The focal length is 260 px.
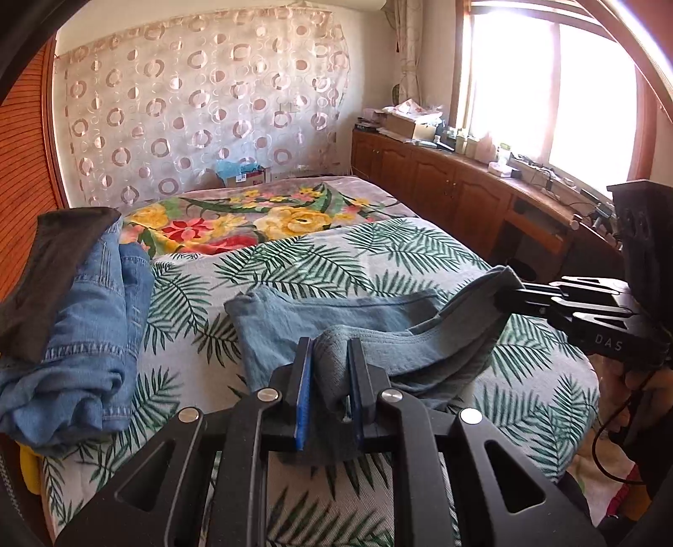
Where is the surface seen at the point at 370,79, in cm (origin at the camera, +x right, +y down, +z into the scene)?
(34.9, -175.1, 171.1)

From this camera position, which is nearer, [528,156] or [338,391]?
[338,391]

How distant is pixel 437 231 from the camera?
0.455 m

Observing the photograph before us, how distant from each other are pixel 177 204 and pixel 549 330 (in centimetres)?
135.9

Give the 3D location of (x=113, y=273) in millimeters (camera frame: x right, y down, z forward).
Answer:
(-218, -11, 195)

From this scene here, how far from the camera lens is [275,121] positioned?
64.69 inches

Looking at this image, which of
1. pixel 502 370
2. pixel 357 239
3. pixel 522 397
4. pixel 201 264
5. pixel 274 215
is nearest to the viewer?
pixel 522 397

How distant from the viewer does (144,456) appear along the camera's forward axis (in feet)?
0.149

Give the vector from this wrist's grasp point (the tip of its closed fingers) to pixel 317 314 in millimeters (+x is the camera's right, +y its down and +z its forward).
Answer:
(-13, -4, 132)

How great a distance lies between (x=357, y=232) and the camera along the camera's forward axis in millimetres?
428

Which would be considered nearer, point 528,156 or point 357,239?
point 357,239

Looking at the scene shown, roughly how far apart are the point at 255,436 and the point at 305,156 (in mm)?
2120

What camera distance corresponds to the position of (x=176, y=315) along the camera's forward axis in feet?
0.876

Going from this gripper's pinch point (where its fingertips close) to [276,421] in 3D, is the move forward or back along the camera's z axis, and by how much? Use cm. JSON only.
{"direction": "back", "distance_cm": 5.9}

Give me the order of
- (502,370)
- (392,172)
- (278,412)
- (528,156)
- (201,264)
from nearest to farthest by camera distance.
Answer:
(278,412) → (502,370) → (201,264) → (528,156) → (392,172)

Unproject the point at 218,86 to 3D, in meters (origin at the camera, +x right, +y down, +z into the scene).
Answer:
(-0.771, -1.366, 1.293)

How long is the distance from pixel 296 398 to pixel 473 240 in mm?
1526

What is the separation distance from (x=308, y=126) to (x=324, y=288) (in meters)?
1.898

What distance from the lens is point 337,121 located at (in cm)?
183.2

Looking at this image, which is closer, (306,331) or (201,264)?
(306,331)

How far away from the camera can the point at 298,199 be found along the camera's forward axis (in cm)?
117.6

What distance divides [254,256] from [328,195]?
950 mm

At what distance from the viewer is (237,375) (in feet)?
0.719

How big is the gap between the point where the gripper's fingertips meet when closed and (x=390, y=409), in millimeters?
62

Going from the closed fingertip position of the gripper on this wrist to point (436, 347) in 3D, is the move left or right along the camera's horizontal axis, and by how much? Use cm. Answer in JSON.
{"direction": "right", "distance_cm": 6.9}

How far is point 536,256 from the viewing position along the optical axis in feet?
3.913

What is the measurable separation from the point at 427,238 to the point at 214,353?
37.8 centimetres
